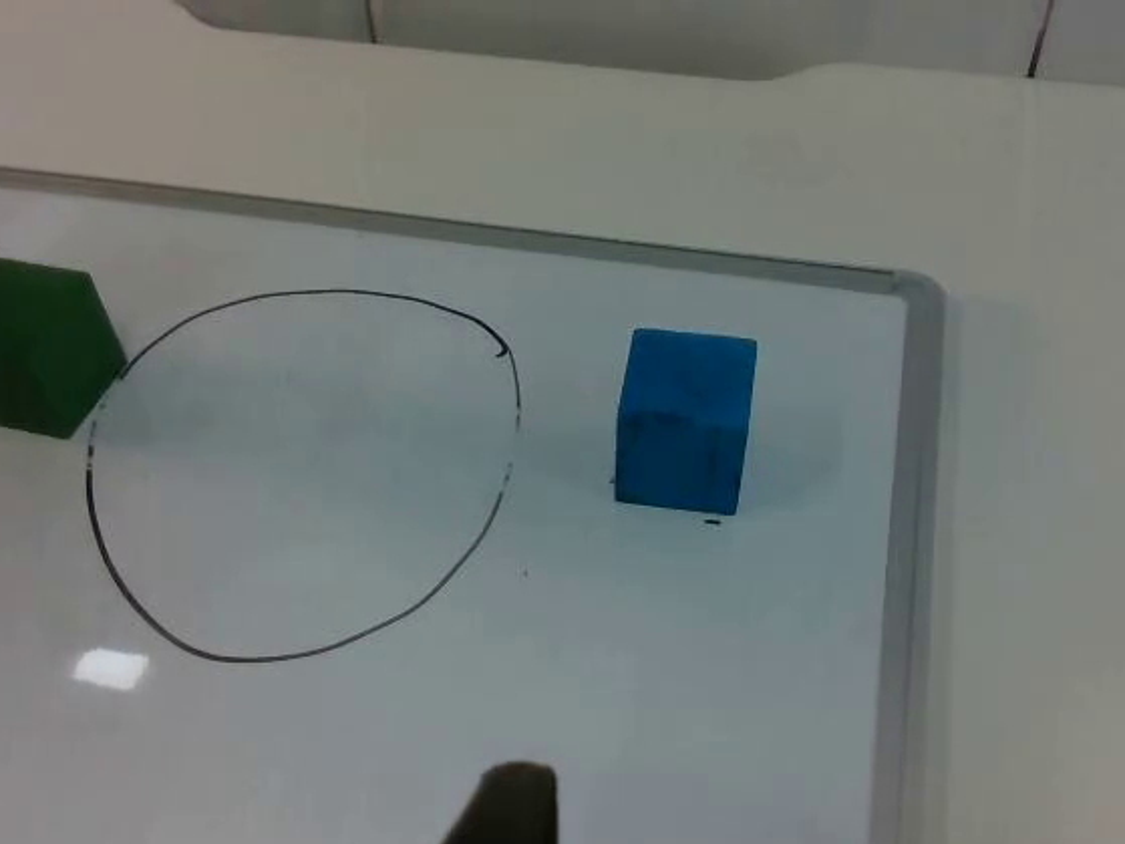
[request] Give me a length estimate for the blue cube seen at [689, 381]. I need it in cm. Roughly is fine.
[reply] Around 7 centimetres long.
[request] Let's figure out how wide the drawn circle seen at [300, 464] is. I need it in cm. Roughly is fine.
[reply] Around 17 centimetres, I'd say.
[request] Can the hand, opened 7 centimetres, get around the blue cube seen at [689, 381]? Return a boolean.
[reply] True
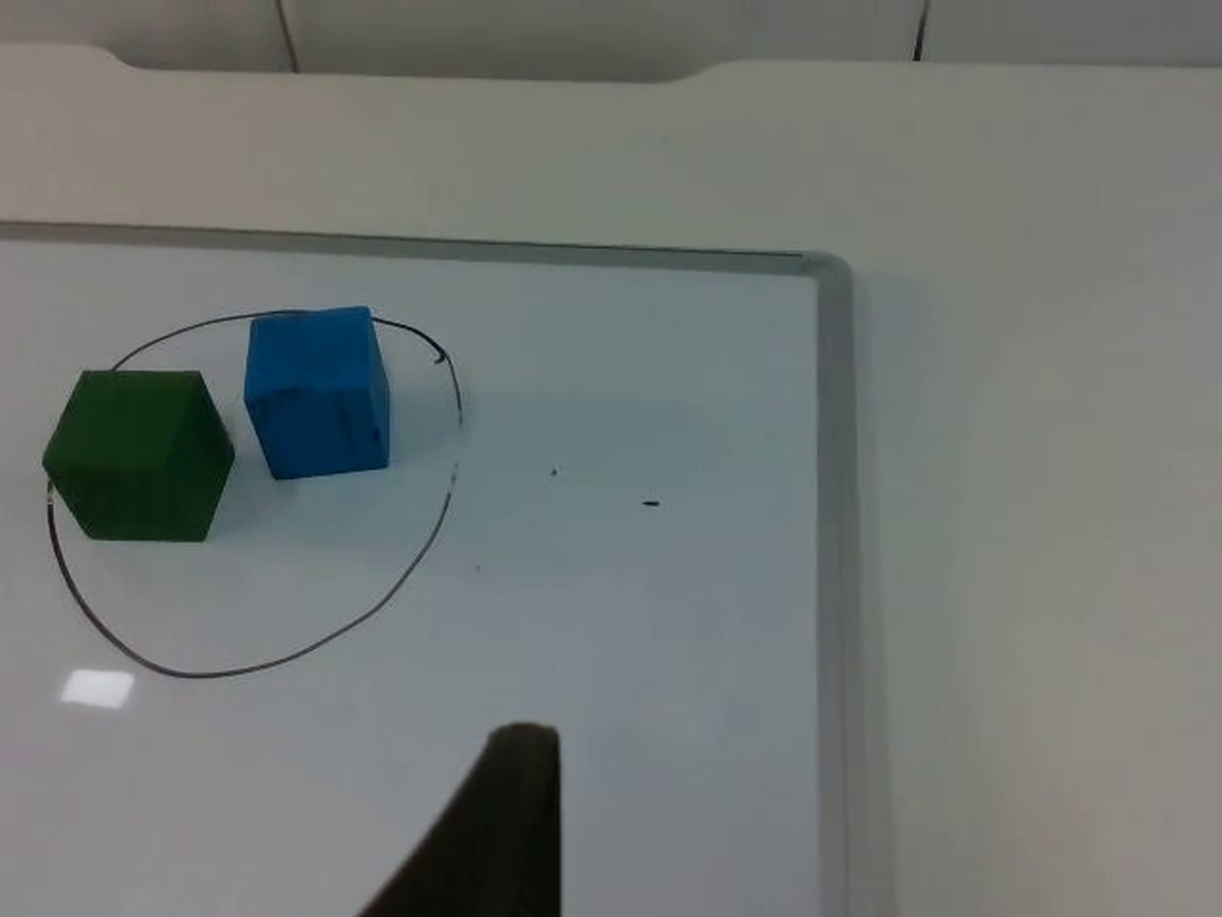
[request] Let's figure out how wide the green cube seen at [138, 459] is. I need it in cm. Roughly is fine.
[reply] Around 8 centimetres, I'd say.
